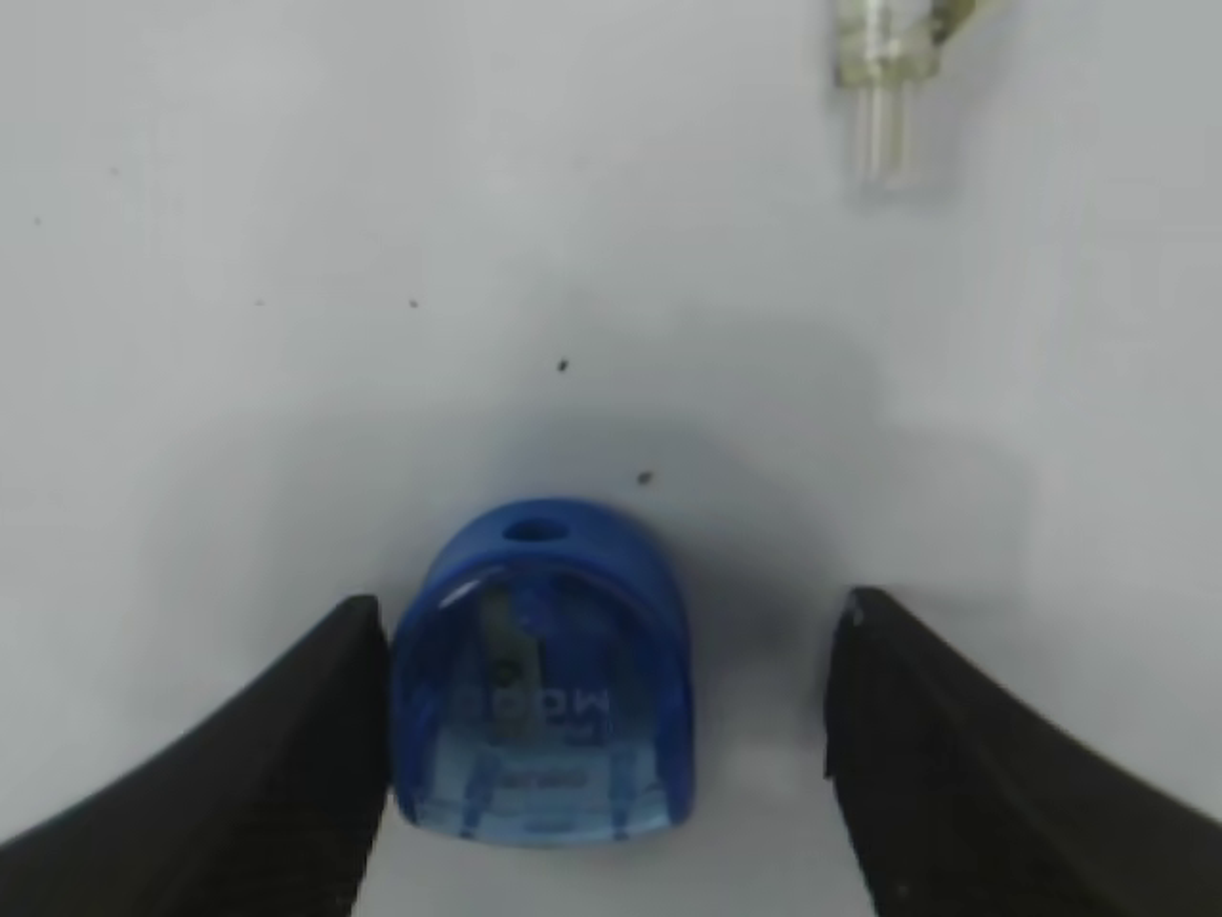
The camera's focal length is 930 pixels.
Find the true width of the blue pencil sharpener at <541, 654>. 3.4 cm
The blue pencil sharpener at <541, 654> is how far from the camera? 10.6 cm
